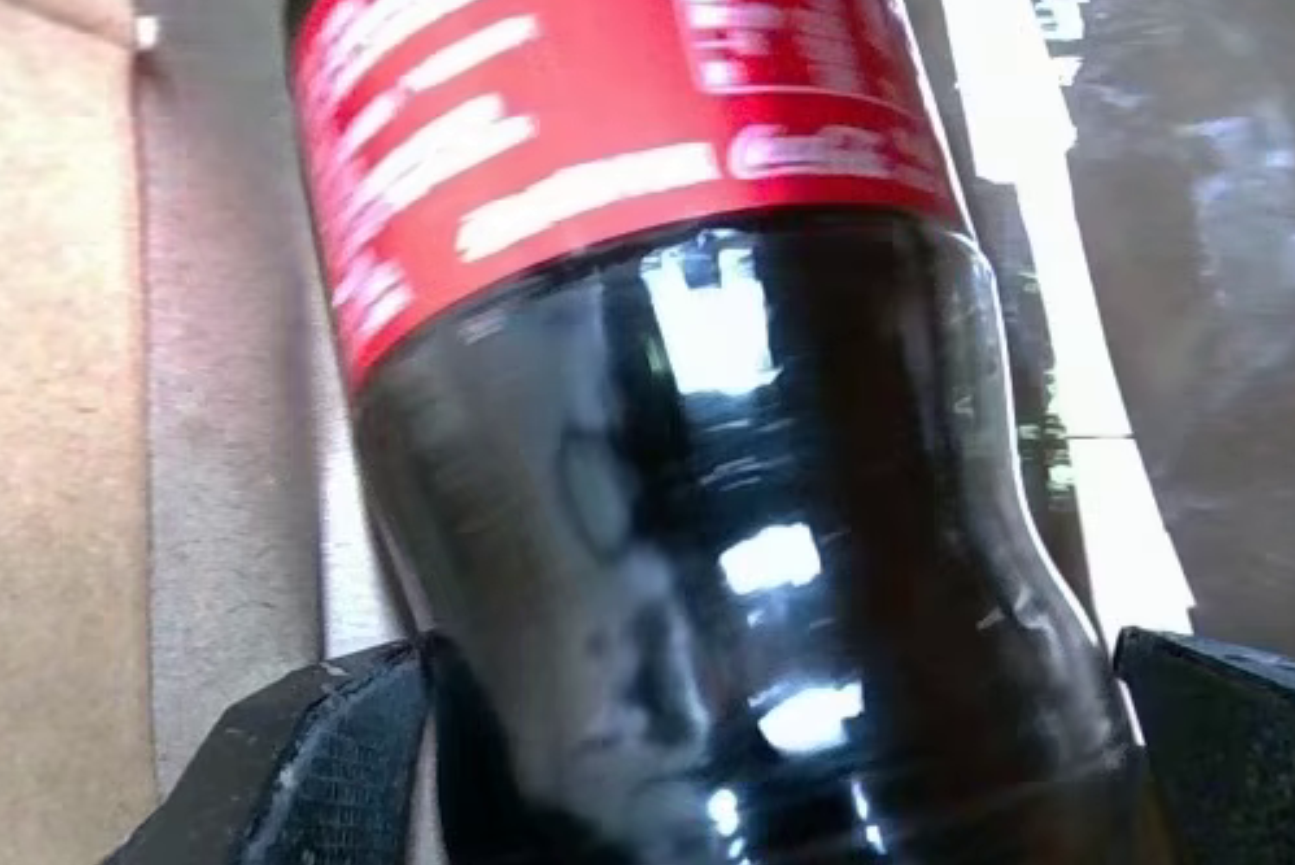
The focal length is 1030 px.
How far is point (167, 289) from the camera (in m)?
0.118
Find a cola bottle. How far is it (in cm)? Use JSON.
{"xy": [785, 770], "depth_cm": 7.8}
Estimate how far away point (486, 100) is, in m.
0.085
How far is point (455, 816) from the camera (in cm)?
9.5
